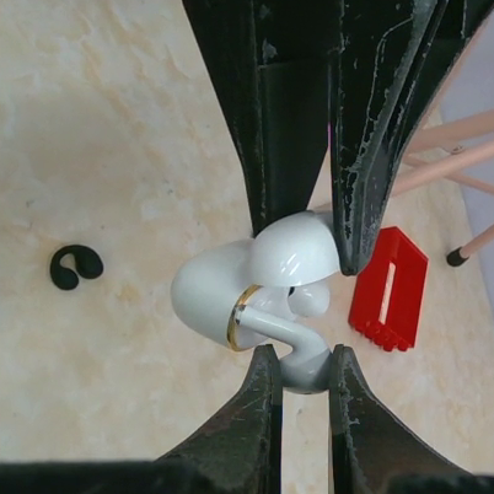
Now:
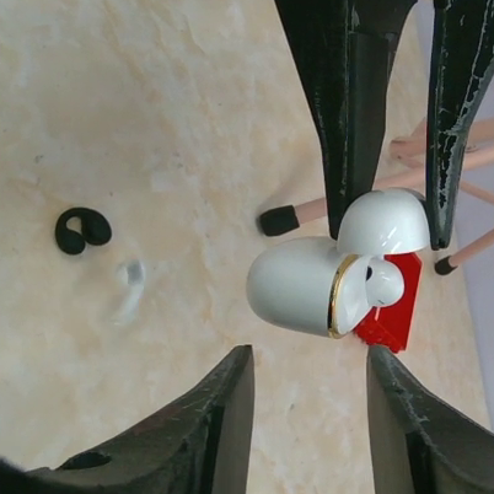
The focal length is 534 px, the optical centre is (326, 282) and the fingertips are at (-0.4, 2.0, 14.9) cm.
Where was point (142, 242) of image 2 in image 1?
[137, 270]
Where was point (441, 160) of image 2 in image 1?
[345, 194]
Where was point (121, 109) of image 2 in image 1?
[106, 145]
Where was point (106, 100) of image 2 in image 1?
[91, 138]
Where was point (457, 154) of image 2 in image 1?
[361, 188]
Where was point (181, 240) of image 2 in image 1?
[175, 263]
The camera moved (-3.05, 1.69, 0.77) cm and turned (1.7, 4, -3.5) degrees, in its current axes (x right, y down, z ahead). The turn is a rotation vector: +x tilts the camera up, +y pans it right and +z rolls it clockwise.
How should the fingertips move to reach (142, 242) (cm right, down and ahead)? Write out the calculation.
Same point in image 1: (137, 270)
Lens distortion: small
With the camera's turn undone = (137, 270) rotated by (-1.7, -4, 3.5) degrees = (95, 273)
Shift in x = 95 - 142 = -47 px
Pixels from centre = 95 - 326 = -231 px
Depth = (focal length × move right - pixels from centre × move ahead) / shift = (534 × (-3.05) - (-231) × 0.77) / (-47) = (-1628.7 - (-177.87)) / (-47) = -1450.83 / (-47) = 30.9 cm
Right of the camera = (x - centre x) × depth / focal length = (142 - 326) × 30.9 / 534 = -10.6 cm
Down from the camera = (y - centre y) × depth / focal length = (242 - 282) × 30.9 / 534 = -2.3 cm
Offset = (right, down, depth) - fingertips = (-10.6, -2.3, 30.9) - (-0.4, 2.0, 14.9) = (-10.2, -4.3, 16.0) cm
Between the fingers? no
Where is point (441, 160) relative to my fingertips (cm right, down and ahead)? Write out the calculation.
Same point in image 1: (345, 194)
Lens distortion: small
With the camera's turn undone = (345, 194) rotated by (-1.7, -4, 3.5) degrees = (313, 210)
Shift in x = 313 - 441 = -128 px
Pixels from centre = 313 - 326 = -13 px
Depth = (focal length × move right - pixels from centre × move ahead) / shift = (534 × (-3.05) - (-13) × 0.77) / (-128) = (-1628.7 - (-10.01)) / (-128) = -1618.69 / (-128) = 12.6 cm
Right of the camera = (x - centre x) × depth / focal length = (441 - 326) × 12.6 / 534 = 2.7 cm
Down from the camera = (y - centre y) × depth / focal length = (160 - 282) × 12.6 / 534 = -2.9 cm
Offset = (right, down, depth) - fingertips = (2.7, -2.9, 12.6) - (-0.4, 2.0, 14.9) = (3.1, -4.9, -2.3) cm
Between the fingers? no
